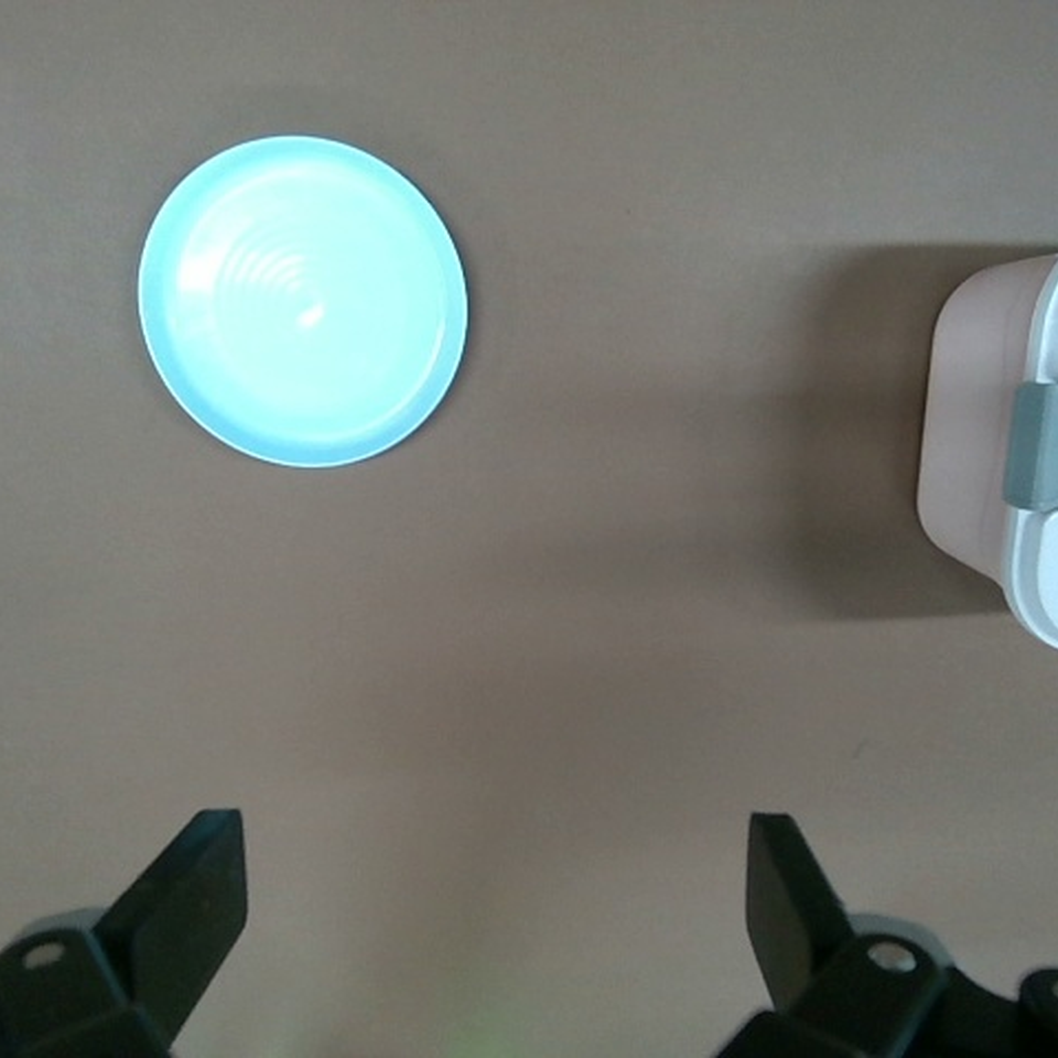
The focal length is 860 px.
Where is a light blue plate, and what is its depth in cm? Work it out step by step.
Location: (305, 303)
Opposite edges: (303, 137), (303, 466)
Size in the image = 466 - 137 = 329 px
True size ≈ 18.6 cm
Distance from the camera = focal length · true size / size in the image = 860 · 18.6 / 329 = 48.6 cm
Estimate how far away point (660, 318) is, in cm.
54.2
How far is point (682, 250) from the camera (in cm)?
53.4
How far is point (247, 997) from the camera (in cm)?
62.0
